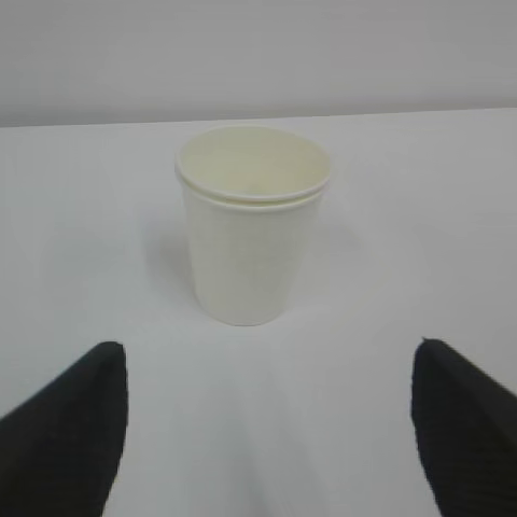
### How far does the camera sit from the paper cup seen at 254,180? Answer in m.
0.282 m.

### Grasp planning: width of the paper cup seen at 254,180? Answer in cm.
6.2 cm.

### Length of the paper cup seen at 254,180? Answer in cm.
10.2 cm.

